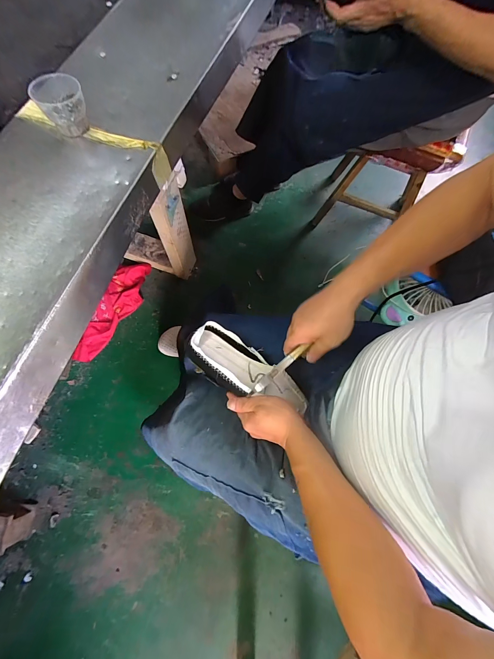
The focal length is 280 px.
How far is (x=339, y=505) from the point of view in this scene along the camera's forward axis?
1.030ft

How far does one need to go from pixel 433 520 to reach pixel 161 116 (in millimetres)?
611

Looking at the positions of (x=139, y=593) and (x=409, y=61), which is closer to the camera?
(x=409, y=61)

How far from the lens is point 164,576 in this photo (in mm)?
812

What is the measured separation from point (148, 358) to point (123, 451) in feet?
1.039

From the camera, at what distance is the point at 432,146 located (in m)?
0.773

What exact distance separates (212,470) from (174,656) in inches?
29.83

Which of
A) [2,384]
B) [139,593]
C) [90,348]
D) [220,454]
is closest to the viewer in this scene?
[2,384]

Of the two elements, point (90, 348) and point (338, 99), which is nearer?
point (338, 99)

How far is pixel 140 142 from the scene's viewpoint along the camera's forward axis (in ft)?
1.318

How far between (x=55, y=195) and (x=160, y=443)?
447 mm

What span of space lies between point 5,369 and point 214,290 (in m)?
0.840

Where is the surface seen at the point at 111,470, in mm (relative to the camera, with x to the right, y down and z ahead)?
(-445, 460, 902)

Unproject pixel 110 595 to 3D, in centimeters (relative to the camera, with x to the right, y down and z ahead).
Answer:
(-39.5, 77.0, 79.8)

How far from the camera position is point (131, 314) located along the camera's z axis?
1.065m

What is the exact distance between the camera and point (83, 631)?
0.773m

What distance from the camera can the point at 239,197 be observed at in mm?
1059

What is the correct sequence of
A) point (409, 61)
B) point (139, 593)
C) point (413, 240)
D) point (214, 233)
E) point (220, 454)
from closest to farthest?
point (413, 240) → point (220, 454) → point (409, 61) → point (139, 593) → point (214, 233)

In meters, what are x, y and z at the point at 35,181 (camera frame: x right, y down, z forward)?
(-0.291, -0.204, 0.378)

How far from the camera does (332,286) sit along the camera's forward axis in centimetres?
37.6

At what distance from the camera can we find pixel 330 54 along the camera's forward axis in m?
0.726

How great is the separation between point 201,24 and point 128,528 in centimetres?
126.1

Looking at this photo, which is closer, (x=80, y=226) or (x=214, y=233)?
(x=80, y=226)
